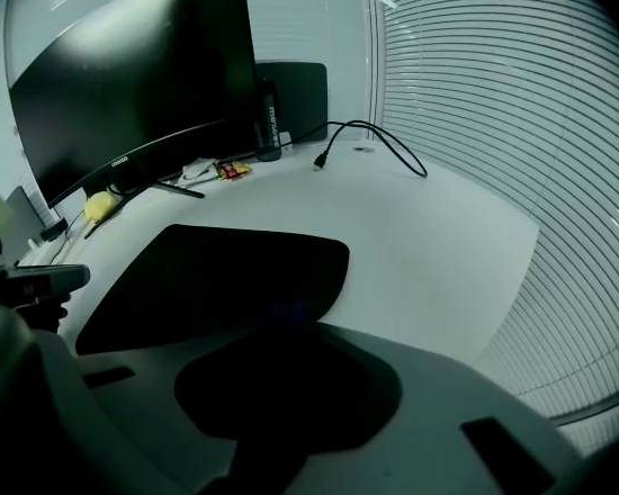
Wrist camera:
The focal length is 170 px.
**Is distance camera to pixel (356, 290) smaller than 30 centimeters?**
Yes

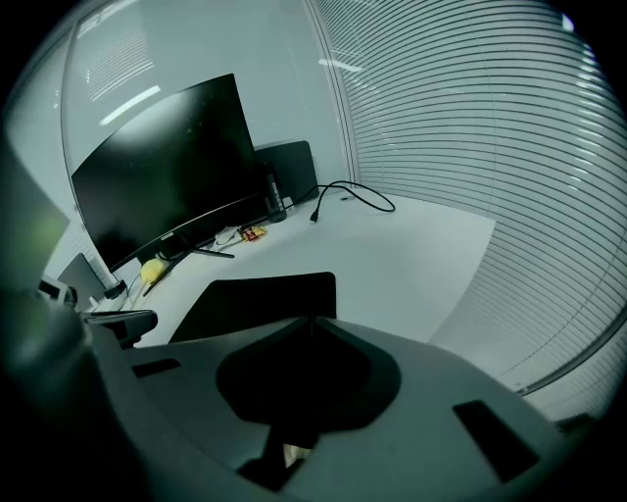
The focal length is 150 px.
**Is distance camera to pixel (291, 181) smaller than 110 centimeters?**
Yes

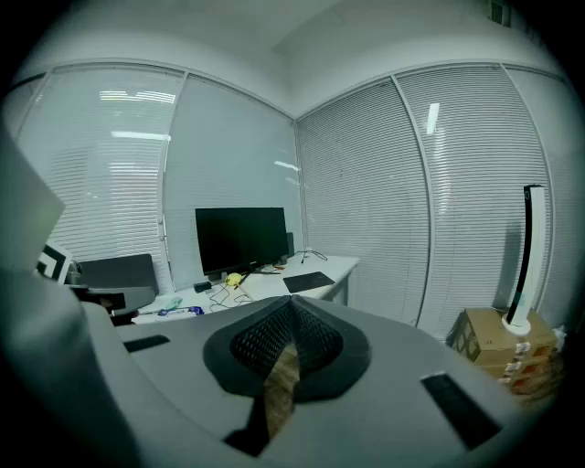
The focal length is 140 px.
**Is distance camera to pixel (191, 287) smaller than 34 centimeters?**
No

